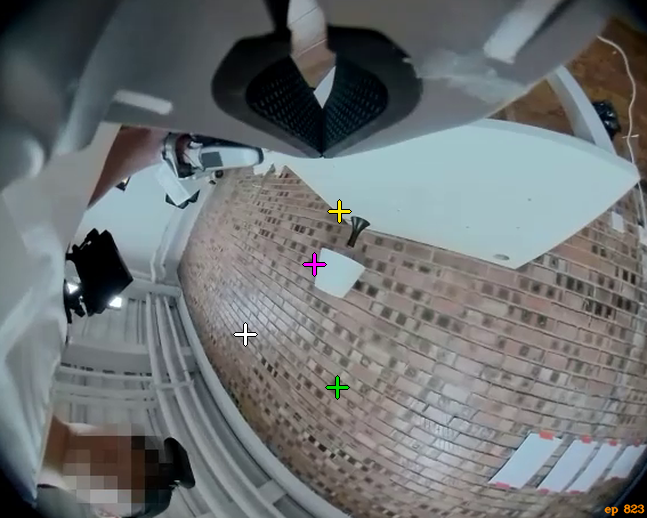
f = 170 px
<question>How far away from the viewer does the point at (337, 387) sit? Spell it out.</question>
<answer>seven hundred fifty-four millimetres</answer>
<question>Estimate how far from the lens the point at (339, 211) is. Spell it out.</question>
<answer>seven hundred ninety-two millimetres</answer>
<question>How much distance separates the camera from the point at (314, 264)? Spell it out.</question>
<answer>one thousand eleven millimetres</answer>
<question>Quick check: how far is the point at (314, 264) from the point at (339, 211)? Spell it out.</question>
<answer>three hundred sixty millimetres</answer>
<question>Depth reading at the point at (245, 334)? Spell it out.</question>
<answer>one thousand two hundred three millimetres</answer>
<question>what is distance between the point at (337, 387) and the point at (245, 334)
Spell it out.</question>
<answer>seven hundred ninety millimetres</answer>
